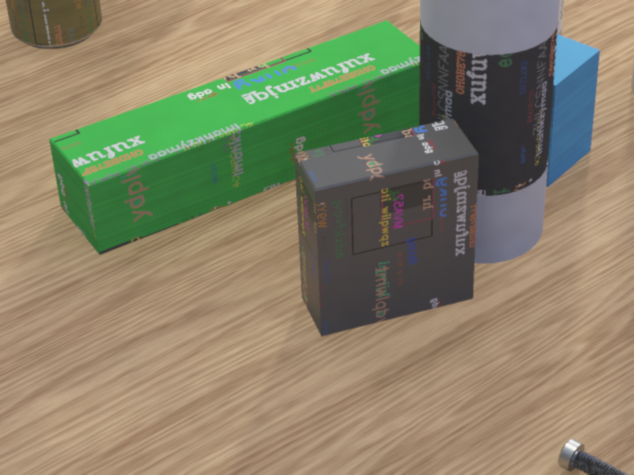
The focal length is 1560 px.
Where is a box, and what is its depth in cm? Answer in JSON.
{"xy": [232, 135], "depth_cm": 74.9}
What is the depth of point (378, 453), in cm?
64.0
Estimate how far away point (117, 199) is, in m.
0.732
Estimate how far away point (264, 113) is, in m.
0.760
